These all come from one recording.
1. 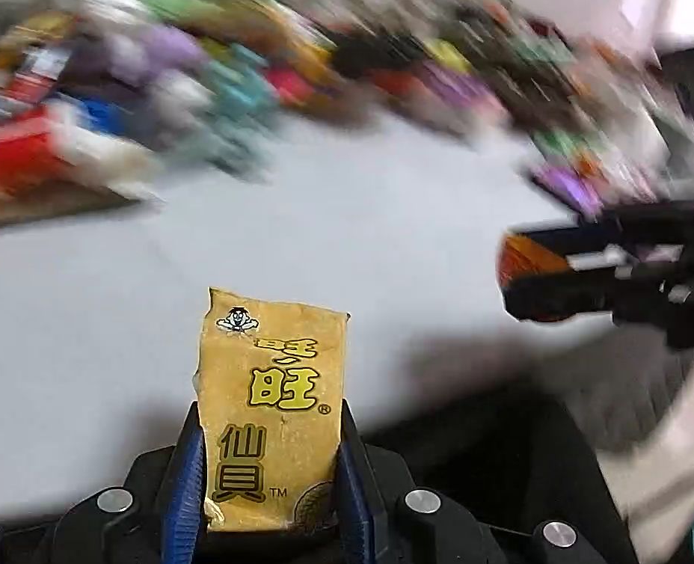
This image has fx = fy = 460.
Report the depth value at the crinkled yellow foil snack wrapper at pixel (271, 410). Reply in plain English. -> The distance between the camera and the crinkled yellow foil snack wrapper at pixel (271, 410) comes out to 102 millimeters.
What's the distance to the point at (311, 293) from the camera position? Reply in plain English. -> Looking through the camera, the point at (311, 293) is about 261 millimeters away.
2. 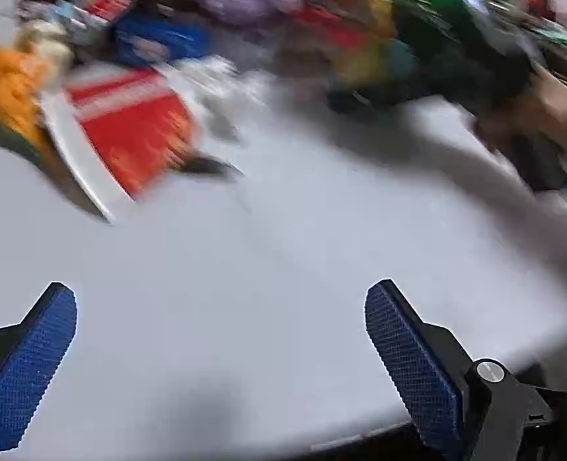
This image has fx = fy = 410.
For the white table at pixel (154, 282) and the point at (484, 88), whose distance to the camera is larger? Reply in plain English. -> Between the white table at pixel (154, 282) and the point at (484, 88), the object deeper in the scene is the point at (484, 88).
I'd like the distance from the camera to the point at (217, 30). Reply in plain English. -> Seen from the camera, the point at (217, 30) lies at a depth of 304 millimeters.
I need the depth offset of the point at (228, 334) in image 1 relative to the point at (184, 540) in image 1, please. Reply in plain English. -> The front-to-back separation from the point at (184, 540) in image 1 back to the point at (228, 334) in image 1 is 37 millimeters.
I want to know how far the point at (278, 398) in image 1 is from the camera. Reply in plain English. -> The distance from the camera to the point at (278, 398) in image 1 is 104 millimeters.
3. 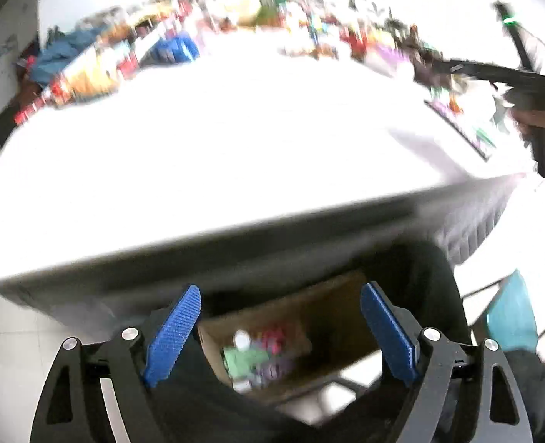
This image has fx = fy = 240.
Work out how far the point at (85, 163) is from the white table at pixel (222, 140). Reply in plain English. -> The 3D distance between the point at (85, 163) and the white table at pixel (222, 140) comes to 134 millimeters.
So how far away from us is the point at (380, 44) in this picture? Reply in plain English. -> From the viewpoint of this photo, the point at (380, 44) is 369 millimeters away.
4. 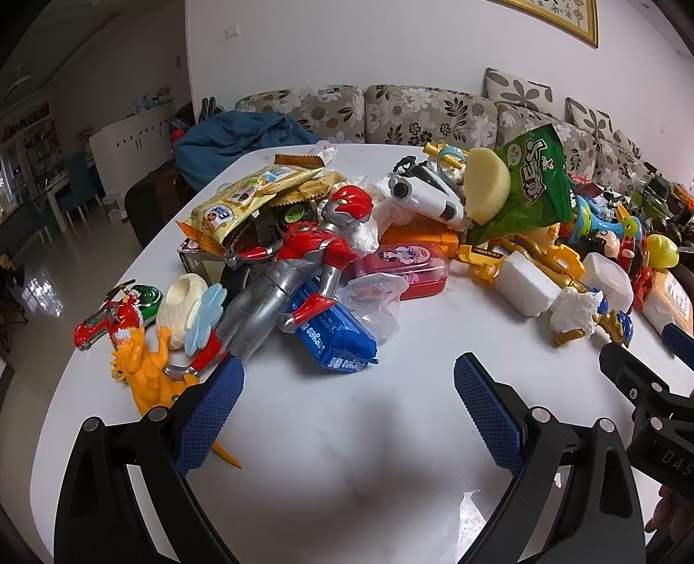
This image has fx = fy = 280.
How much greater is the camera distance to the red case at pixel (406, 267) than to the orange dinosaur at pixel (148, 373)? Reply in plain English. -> The front-to-back separation from the orange dinosaur at pixel (148, 373) back to the red case at pixel (406, 267) is 81 millimeters.
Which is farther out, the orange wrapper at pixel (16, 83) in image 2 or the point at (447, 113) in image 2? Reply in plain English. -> Of the orange wrapper at pixel (16, 83) in image 2 and the point at (447, 113) in image 2, the one sitting further away is the point at (447, 113) in image 2.
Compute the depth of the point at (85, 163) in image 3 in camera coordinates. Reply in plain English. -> The camera is separated from the point at (85, 163) in image 3 by 164 millimeters.
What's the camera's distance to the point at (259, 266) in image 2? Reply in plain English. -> Measured from the camera, the point at (259, 266) in image 2 is 212 millimeters away.
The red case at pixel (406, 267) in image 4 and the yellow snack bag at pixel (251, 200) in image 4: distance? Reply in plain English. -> The Euclidean distance from the red case at pixel (406, 267) in image 4 to the yellow snack bag at pixel (251, 200) in image 4 measures 128 millimeters.
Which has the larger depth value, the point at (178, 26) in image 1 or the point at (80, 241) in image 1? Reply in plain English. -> Comparing the point at (80, 241) in image 1 and the point at (178, 26) in image 1, the more distant object is the point at (178, 26) in image 1.
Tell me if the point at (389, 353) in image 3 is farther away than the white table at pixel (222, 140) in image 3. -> No
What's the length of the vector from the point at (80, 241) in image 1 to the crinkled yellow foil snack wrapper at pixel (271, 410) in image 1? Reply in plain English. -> Straight-line distance, the point at (80, 241) in image 1 to the crinkled yellow foil snack wrapper at pixel (271, 410) in image 1: 213 millimeters.
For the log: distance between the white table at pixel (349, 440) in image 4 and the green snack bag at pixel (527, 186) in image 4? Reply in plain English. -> A string stretched from the white table at pixel (349, 440) in image 4 to the green snack bag at pixel (527, 186) in image 4 would measure 257 millimeters.
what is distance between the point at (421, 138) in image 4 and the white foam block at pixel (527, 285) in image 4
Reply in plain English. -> In the real scene, the point at (421, 138) in image 4 and the white foam block at pixel (527, 285) in image 4 are separated by 1501 millimeters, point to point.
